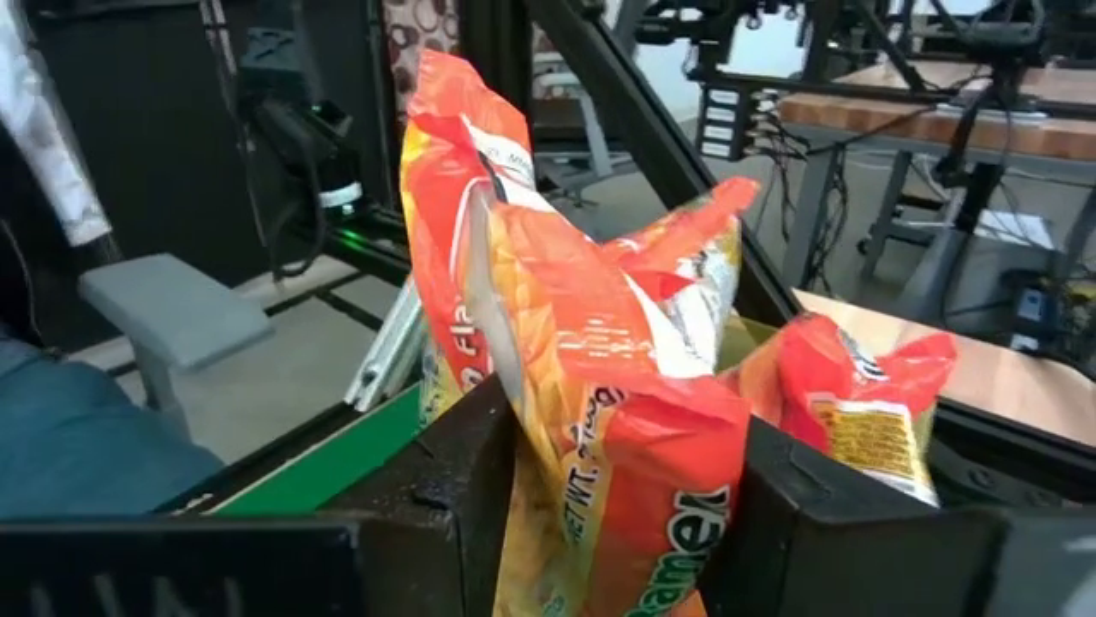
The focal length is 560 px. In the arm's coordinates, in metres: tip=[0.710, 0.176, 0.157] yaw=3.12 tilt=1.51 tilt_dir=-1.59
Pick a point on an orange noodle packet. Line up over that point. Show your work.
Orange noodle packet: at (583, 343)
Where the gripper would land: (599, 402)
Offset right in the image: about -0.006 m
Offset up in the image: about -0.022 m (measured parallel to the ground, though from here the point appears above the landing spot)
Image right, in the arm's axes = (cos(yaw), sin(yaw)) = (cos(3.12), sin(3.12)) = (-1.000, 0.022)
Image up, in the arm's axes = (-sin(yaw), cos(yaw)) = (-0.022, -1.000)
Move = offset right * image right + offset up * image up = -0.006 * (-1.000, 0.022) + (-0.022) * (-0.022, -1.000) = (0.006, 0.022) m
Target = tip + move = (0.710, 0.176) + (0.006, 0.022) = (0.716, 0.198) m
Distance to move = sqrt(0.006^2 + 0.022^2) = 0.023 m
Lined up before the move (within 0.02 m)? 0.023 >= 0.02, so no
